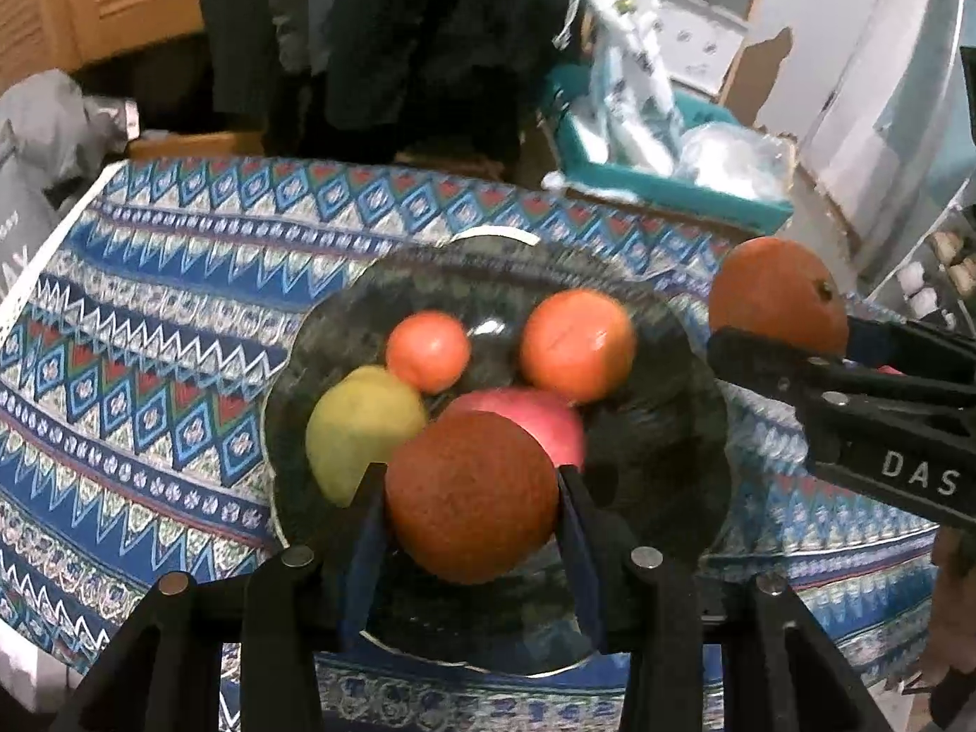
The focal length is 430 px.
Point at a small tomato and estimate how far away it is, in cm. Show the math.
Position in the image: (428, 350)
Endpoints: (393, 329), (464, 370)
Size in the image = √((464 - 393)² + (370 - 329)²) = 82 px
Actual size ≈ 4.6 cm
Distance = focal length · actual size / size in the image = 430 · 4.6 / 82 = 24.1 cm
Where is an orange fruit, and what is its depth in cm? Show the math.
Position in the image: (576, 345)
Endpoints: (526, 321), (631, 368)
Size in the image = √((631 - 526)² + (368 - 321)²) = 115 px
Actual size ≈ 6.5 cm
Distance = focal length · actual size / size in the image = 430 · 6.5 / 115 = 24.3 cm
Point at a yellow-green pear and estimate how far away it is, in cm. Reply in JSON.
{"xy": [360, 427], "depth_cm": 18.4}
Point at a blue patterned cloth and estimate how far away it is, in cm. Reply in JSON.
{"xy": [141, 338], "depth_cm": 24.8}
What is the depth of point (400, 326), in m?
0.240
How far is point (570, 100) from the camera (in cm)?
52.1
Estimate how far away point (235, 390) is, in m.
0.246
